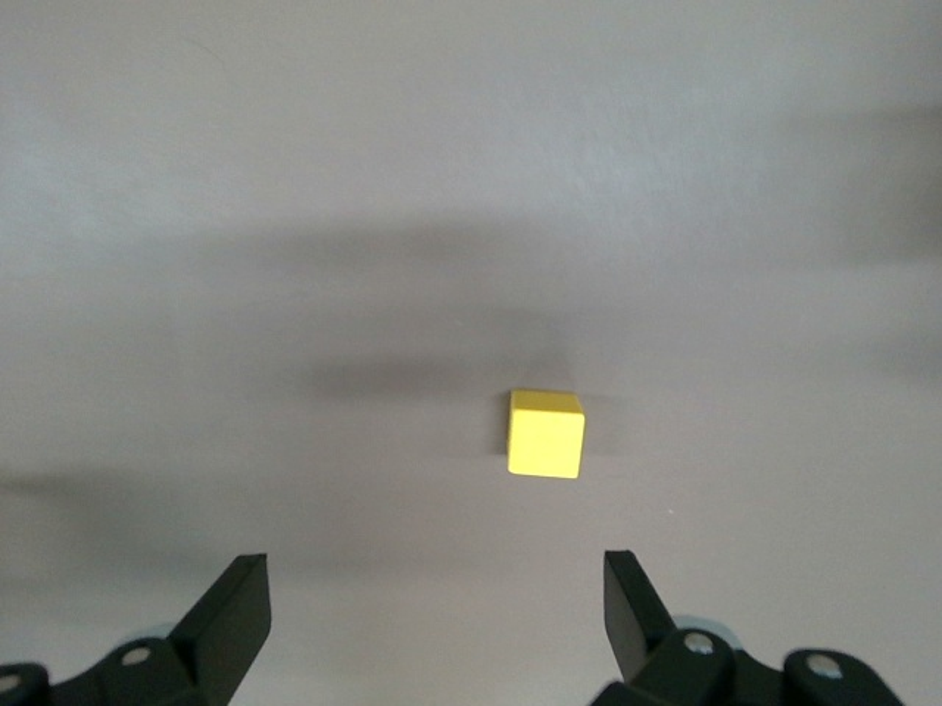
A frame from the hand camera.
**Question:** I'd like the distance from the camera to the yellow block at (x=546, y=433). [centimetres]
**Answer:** 40.2 cm.

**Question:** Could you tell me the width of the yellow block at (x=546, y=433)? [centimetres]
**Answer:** My estimate is 5.4 cm.

